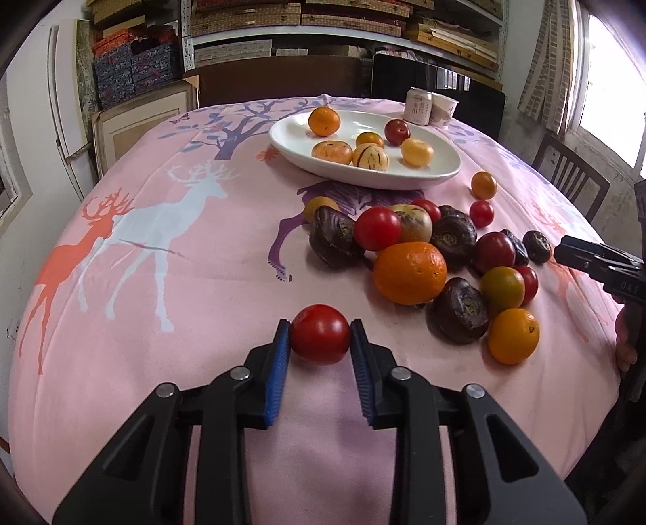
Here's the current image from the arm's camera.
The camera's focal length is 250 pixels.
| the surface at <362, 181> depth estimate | 22.2 cm |
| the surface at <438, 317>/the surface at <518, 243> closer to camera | the surface at <438, 317> |
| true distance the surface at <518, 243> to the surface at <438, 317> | 13.3 cm |
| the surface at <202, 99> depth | 91.5 cm |
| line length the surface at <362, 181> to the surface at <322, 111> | 17.1 cm |
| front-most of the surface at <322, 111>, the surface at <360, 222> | the surface at <360, 222> |
